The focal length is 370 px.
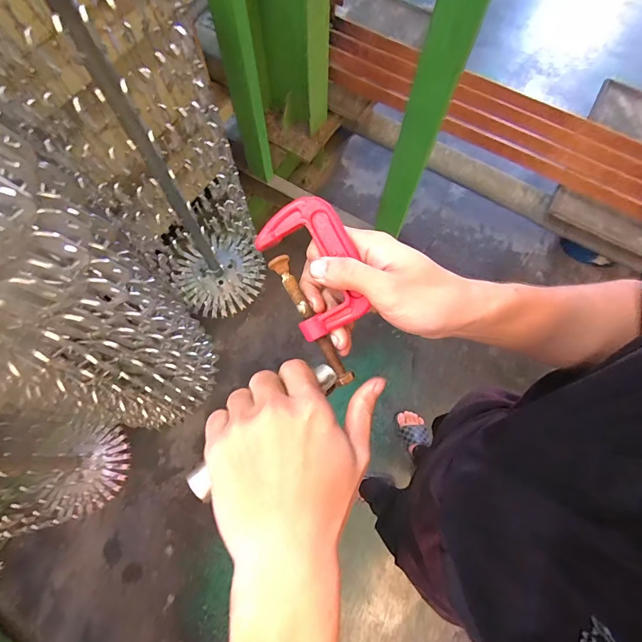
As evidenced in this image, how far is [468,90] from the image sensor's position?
138.2 centimetres

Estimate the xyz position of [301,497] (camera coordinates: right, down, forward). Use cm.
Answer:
(-1.1, 9.5, 19.8)

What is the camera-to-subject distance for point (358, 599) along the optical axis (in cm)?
122.2

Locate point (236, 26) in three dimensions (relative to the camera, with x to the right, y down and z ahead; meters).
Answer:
(-0.195, -0.680, 0.849)

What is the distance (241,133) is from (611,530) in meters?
1.22

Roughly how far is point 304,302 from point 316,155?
1.54 m

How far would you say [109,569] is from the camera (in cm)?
126.3

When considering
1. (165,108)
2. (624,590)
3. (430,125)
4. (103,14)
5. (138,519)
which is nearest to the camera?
(624,590)

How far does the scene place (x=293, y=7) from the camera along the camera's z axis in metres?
1.15

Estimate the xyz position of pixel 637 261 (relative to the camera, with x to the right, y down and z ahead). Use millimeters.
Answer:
(1147, -215, 1334)

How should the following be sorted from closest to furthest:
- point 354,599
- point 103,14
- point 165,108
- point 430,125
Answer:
point 103,14, point 165,108, point 430,125, point 354,599

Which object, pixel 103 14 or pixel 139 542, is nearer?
pixel 103 14

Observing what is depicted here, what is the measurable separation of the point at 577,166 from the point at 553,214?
187 mm

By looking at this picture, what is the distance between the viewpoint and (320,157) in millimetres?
1635

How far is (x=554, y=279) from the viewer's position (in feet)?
5.10

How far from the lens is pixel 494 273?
1.49 meters

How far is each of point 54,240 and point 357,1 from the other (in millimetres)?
1809

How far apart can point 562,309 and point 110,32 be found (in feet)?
1.96

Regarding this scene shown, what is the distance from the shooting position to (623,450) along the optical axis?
213 mm

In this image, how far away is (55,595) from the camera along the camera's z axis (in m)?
1.18

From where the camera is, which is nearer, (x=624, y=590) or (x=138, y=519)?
(x=624, y=590)

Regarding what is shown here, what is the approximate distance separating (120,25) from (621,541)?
2.223 ft
